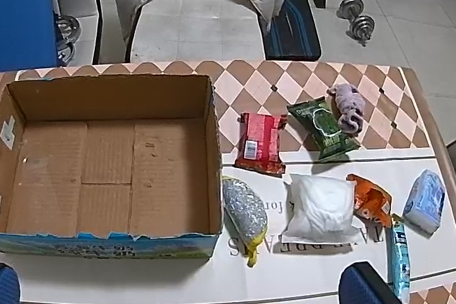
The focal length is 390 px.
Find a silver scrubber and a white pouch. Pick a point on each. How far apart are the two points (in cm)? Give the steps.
Silver scrubber: at (244, 212), depth: about 55.3 cm
White pouch: at (321, 212), depth: about 53.3 cm
Gap across the image: about 11.2 cm
Depth gap = 55.3 - 53.3 = 2.0 cm
Total distance = sqrt(gap across the image^2 + depth gap^2) = sqrt(11.2^2 + 2.0^2) = 11.4 cm
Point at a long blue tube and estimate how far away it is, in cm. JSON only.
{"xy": [400, 260], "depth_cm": 52.2}
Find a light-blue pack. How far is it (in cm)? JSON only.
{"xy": [424, 201], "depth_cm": 55.1}
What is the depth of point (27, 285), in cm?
52.4
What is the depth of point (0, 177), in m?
0.559
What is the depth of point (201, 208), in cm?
58.0
